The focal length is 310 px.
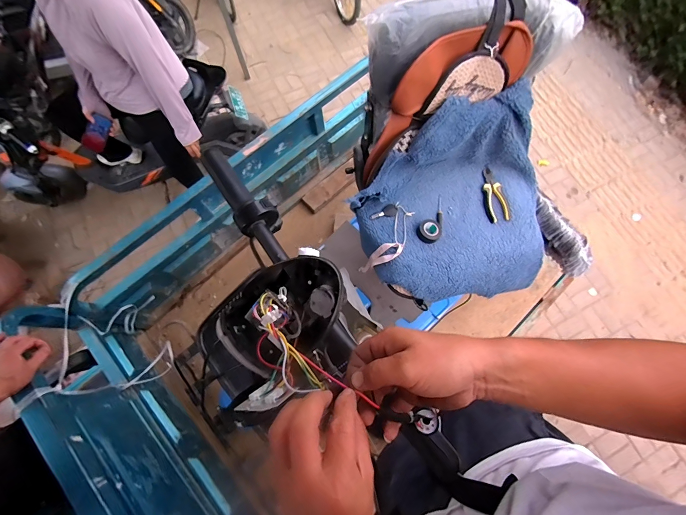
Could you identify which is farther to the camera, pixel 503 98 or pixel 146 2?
pixel 146 2

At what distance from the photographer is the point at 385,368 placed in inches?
10.17

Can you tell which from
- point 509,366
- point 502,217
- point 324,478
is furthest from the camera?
point 502,217

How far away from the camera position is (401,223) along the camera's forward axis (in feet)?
2.588

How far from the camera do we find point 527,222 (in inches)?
31.46

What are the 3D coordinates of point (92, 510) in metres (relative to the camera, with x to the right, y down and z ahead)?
(-0.487, 0.491, 0.598)

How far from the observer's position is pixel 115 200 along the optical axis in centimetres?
203.0

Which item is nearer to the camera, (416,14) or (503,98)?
(416,14)

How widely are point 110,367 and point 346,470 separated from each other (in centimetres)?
105.9

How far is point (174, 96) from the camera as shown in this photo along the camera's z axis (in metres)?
1.288

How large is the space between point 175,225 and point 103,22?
1.139 m

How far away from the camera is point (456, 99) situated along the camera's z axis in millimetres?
629

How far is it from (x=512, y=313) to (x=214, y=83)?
5.659 feet

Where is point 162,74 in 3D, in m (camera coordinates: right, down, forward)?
(-0.713, -0.720, 1.218)

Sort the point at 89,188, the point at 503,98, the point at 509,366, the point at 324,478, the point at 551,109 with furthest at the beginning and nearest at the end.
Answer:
1. the point at 551,109
2. the point at 89,188
3. the point at 503,98
4. the point at 509,366
5. the point at 324,478

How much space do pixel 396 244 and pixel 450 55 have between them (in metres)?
0.393

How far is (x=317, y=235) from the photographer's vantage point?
1.380 meters

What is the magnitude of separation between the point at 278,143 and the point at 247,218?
0.782 meters

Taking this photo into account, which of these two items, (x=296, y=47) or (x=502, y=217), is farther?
(x=296, y=47)

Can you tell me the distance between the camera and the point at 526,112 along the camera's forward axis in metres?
0.693

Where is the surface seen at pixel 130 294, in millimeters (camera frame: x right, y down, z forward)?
(-731, 126, 1061)

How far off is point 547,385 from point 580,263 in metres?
0.983

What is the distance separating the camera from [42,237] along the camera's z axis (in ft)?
6.278
